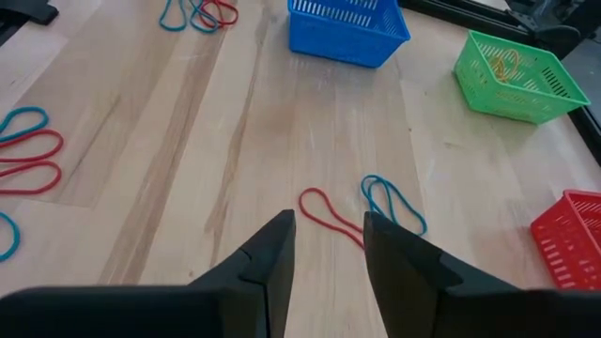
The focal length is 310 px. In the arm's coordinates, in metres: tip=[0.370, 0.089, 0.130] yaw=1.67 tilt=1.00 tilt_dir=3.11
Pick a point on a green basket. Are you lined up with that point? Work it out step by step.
Green basket: pixel (539, 94)
Where the gripper would land if lowered vertically: (278, 306)
Error right in the image ~ 0.309 m
Error up in the image ~ 0.252 m
Image right, in the arm's axes = (cos(yaw), sin(yaw)) = (cos(1.67), sin(1.67)) = (-0.099, 0.995)
Image up, in the arm's axes = (-sin(yaw), cos(yaw)) = (-0.995, -0.099)
Move = error right * image right + error up * image up = 0.309 * (-0.099, 0.995) + 0.252 * (-0.995, -0.099) = (-0.281, 0.283) m
Target = tip + move = (0.370, 0.089) + (-0.281, 0.283) = (0.089, 0.372) m
Length of the move = sqrt((-0.281)**2 + 0.283**2) = 0.399 m
Lined up (within 0.02 m)? 0.399 >= 0.02, so no
